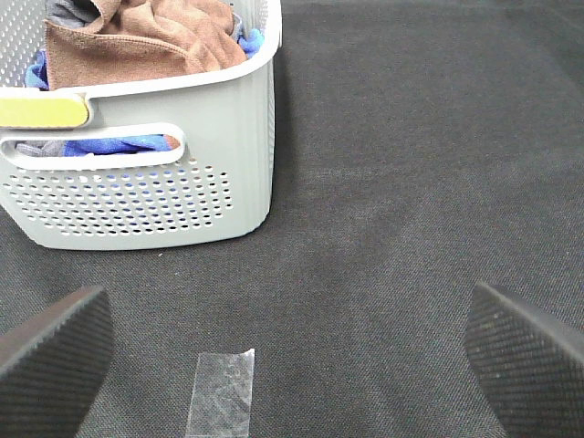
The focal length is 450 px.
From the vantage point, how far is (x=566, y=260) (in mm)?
408

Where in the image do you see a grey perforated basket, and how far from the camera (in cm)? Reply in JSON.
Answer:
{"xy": [156, 195], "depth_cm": 35.6}

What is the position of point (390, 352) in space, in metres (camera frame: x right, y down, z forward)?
(0.079, 0.121, 0.356)

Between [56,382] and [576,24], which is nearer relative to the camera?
[56,382]

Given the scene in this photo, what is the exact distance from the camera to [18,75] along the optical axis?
1.474 ft

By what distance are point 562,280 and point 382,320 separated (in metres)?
0.16

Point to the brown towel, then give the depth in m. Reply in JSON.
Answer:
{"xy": [147, 41], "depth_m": 0.423}

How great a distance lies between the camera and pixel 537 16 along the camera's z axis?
0.69 metres

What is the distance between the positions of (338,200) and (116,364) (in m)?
0.25

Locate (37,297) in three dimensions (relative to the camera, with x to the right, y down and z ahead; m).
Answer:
(-0.217, 0.085, 0.391)

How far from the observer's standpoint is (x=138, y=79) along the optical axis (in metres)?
0.44

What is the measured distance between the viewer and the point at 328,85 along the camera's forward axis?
584 mm

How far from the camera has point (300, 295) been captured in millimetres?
390

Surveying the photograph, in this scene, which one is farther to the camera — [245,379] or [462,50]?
[462,50]

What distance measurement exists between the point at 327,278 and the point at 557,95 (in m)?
0.39

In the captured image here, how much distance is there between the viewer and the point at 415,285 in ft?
1.29

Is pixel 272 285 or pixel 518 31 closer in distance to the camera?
pixel 272 285

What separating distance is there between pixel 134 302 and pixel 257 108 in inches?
7.88

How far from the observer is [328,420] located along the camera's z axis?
325 mm
